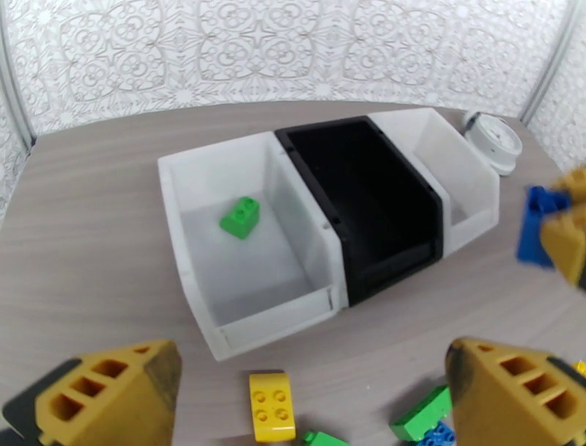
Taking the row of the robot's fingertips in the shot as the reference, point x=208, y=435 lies below it.
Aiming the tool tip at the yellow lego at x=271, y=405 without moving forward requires 30 millimeters left and 141 millimeters down.
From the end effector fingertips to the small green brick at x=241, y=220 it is 219 millimeters.
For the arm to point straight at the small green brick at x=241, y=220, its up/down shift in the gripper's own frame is 57 millimeters down.
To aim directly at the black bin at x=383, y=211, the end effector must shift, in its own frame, down.
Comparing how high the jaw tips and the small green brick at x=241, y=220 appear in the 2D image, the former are lower.
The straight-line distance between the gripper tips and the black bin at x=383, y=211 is 288 millimeters.
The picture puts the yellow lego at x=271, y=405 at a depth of 202 millimeters.
